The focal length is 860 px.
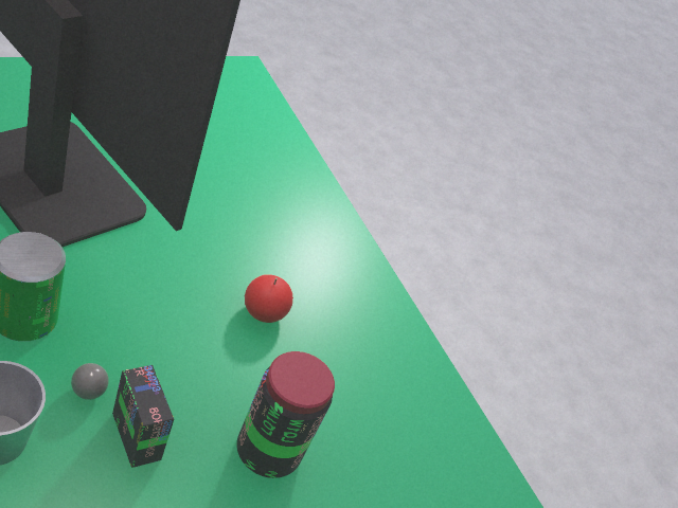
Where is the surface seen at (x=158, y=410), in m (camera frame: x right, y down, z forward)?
(-0.183, 0.159, 0.873)

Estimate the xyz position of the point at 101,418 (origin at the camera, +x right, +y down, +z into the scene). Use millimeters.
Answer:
(-260, 180, 939)

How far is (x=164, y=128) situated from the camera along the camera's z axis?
0.92 m

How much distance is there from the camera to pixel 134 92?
0.94 meters

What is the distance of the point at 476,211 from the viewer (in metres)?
2.61

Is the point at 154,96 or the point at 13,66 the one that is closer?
the point at 154,96

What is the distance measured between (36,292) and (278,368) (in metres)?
0.28

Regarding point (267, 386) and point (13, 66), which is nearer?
point (267, 386)

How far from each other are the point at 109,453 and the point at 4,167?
446 millimetres

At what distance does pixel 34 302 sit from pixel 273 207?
0.43 m

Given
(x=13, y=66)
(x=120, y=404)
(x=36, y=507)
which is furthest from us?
(x=13, y=66)

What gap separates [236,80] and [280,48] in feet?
4.93

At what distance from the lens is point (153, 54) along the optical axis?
2.925 ft

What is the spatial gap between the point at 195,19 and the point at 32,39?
35.1 cm

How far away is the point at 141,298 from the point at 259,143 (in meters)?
0.39

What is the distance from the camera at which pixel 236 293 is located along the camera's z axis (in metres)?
1.13

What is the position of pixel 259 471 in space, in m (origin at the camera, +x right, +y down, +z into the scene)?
(-0.087, 0.238, 0.939)

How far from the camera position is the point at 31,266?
914mm

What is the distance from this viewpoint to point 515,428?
205.4cm

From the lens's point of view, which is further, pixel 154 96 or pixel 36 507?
pixel 154 96

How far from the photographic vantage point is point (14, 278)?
0.90 metres

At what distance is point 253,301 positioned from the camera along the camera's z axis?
107.2 centimetres

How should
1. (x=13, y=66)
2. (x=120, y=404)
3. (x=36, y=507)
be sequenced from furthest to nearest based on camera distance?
(x=13, y=66), (x=120, y=404), (x=36, y=507)
